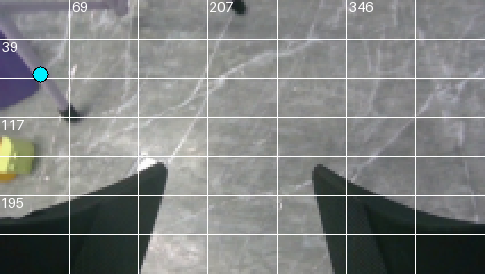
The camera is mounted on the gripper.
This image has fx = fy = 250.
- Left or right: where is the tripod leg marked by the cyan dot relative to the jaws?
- left
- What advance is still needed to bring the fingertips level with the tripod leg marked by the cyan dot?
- 17.0 cm
